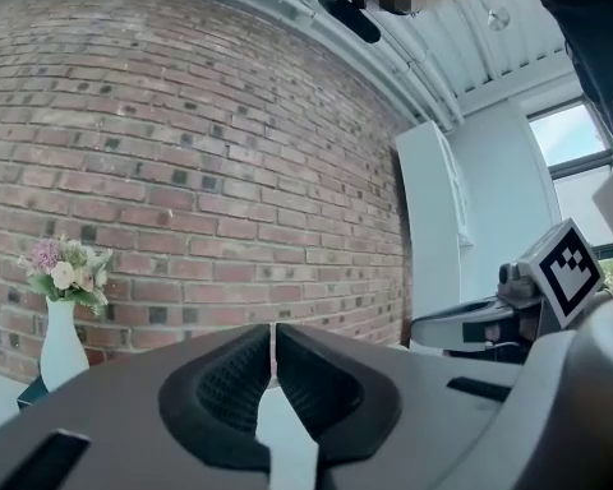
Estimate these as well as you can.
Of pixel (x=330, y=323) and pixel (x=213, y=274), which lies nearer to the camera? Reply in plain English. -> It looks like pixel (x=213, y=274) is nearer.
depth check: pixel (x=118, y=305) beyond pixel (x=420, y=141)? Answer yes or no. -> no
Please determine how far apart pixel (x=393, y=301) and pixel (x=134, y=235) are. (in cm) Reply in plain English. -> Estimated: 118.0 centimetres.
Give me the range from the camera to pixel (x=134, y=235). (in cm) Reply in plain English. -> The camera is 35.3 centimetres from pixel (x=134, y=235).
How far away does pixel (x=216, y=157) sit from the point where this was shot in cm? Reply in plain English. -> Approximately 49.9 centimetres.
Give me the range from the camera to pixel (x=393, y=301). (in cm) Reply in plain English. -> Its depth is about 104.3 centimetres.
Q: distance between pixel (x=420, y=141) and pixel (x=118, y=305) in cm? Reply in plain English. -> roughly 157.0 centimetres
